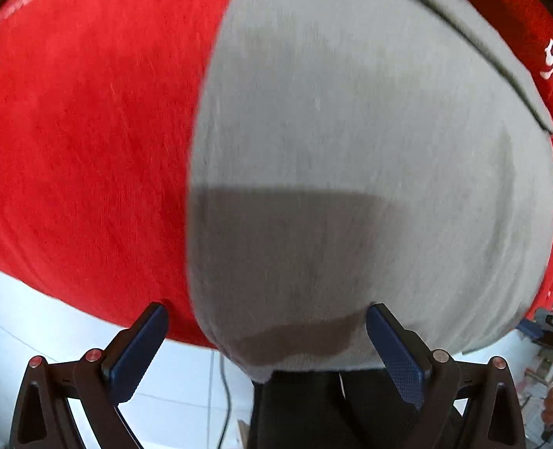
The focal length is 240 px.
Taking 0.05 m as the threshold, is the point at [70, 147] beyond it from the camera? Return a boolean. True
Is the point at [73, 204] nearer than 0.067 m to the camera or not? Return a boolean. False
Could you work out the distance between the point at [73, 204] and the point at [369, 296]? 0.170 m
Which is nearer in depth, the point at [402, 372] or the point at [369, 296]? The point at [402, 372]
What is the distance between the camera and the point at [367, 276]? 0.113 m
the depth at the point at [125, 74]? 0.075 m
Give the depth of the point at [344, 297] relative to the camera. 0.117 m
